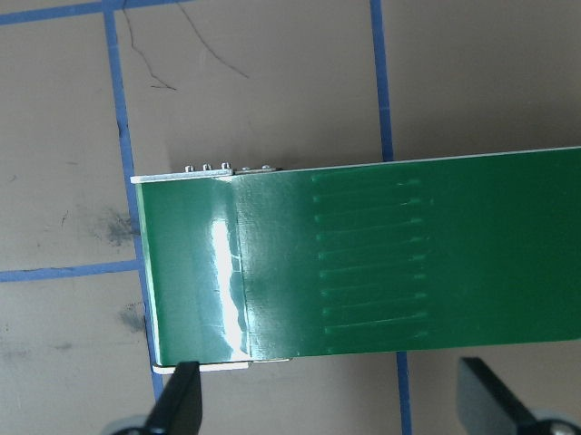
(1) What's the range from the camera to the point at [266, 312]?
Solution: 33.4 cm.
(2) Find the depth of the point at [242, 398].
Solution: 41.4 cm.
(3) what depth is the point at [243, 244] at
Solution: 33.0 cm.
(4) Is the point at [287, 35] further away from the camera than the point at [420, 172]? Yes or no?
Solution: Yes.
(5) How far is the point at [245, 245] from where the picture was taken?
Solution: 33.0 cm.
(6) Judging from the image, how far is the point at [266, 312] from the point at [287, 35]?
Solution: 24.4 cm.
